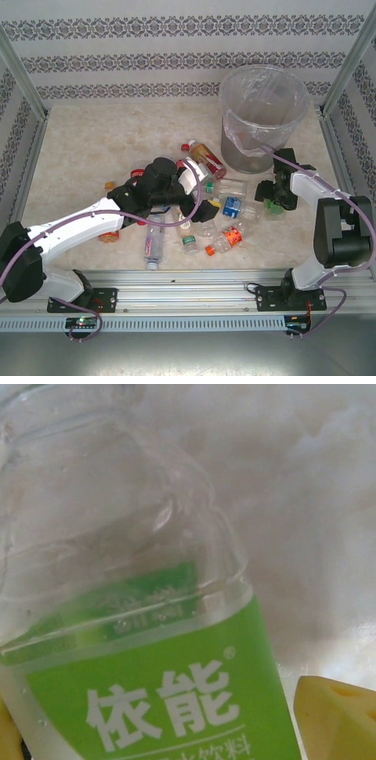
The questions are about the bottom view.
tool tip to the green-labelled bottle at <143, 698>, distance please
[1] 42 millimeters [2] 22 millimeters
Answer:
1
